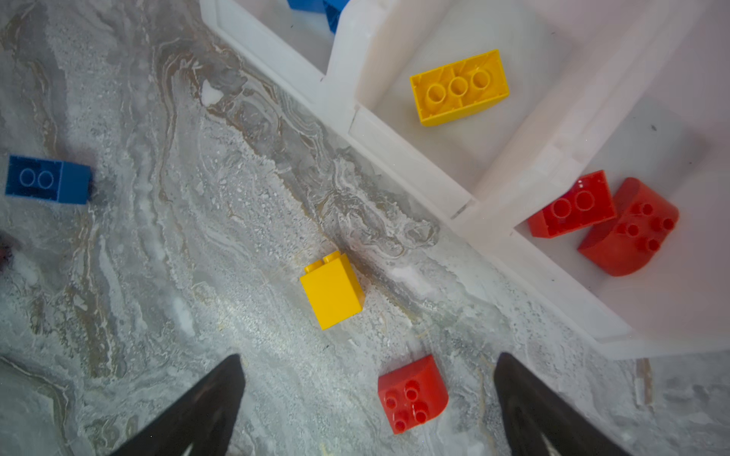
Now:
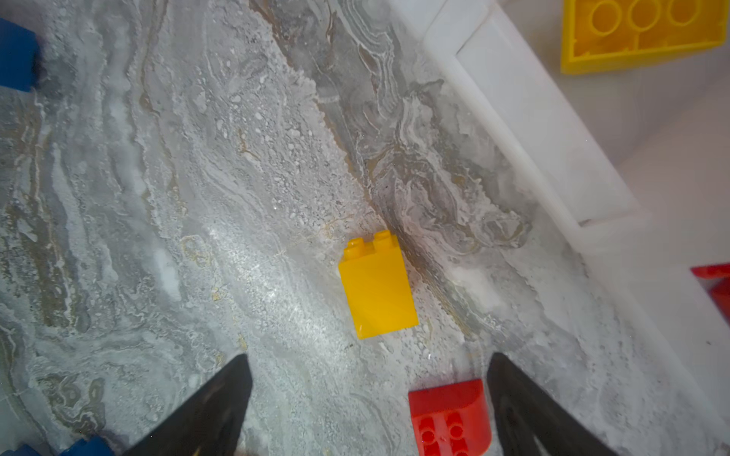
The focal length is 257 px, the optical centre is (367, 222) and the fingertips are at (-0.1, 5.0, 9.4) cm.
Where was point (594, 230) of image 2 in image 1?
[457, 220]
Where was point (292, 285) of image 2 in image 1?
[277, 306]
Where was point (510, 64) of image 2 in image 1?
[376, 133]
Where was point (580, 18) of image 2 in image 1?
[421, 96]
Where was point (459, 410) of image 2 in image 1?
[414, 378]
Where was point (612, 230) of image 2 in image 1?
[465, 217]
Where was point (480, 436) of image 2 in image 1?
[436, 399]
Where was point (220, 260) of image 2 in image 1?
[221, 298]
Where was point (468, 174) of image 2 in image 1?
[387, 201]
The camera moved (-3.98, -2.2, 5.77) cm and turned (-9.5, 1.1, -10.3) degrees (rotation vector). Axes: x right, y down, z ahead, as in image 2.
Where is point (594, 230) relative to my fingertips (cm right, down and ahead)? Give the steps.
Match in image 1: (457, 220)
Lens distortion: small
Without the rotation = (457, 220) rotated by (9.5, -1.1, 10.3) degrees = (455, 193)
Parallax in x = 455 − 594 = -139 px
Pixels from centre = 455 − 367 = 88 px
Depth = (focal length × move right − pixels from centre × move ahead) / parallax = (257 × (-3.98) − 88 × 5.77) / (-139) = (-1022.86 − 507.76) / (-139) = -1530.62 / (-139) = 11.0 cm
Right of the camera = (x − centre x) × depth / focal length = (594 − 367) × 11.0 / 257 = 9.7 cm
Down from the camera = (y − centre y) × depth / focal length = (230 − 222) × 11.0 / 257 = 0.3 cm
Offset = (right, down, depth) − fingertips = (9.7, 0.3, 11.0) − (-0.1, 5.0, 9.4) = (9.8, -4.7, 1.6) cm
Between the fingers? no
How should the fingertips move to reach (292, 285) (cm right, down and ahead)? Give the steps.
Match in image 1: (277, 306)
Lens distortion: small
Without the rotation = (277, 306) rotated by (9.5, -1.1, 10.3) degrees = (265, 244)
Parallax in y = 244 − 285 = -41 px
Pixels from centre = 244 − 222 = 22 px
Depth = (focal length × move down − pixels from centre × move ahead) / parallax = (257 × (-2.2) − 22 × 5.77) / (-41) = (-565.4 − 126.94) / (-41) = -692.34 / (-41) = 16.9 cm
Right of the camera ≈ -4.9 cm
Down from the camera ≈ 3.9 cm
Offset = (right, down, depth) − fingertips = (-4.9, 3.9, 16.9) − (-0.1, 5.0, 9.4) = (-4.8, -1.1, 7.5) cm
Between the fingers? no
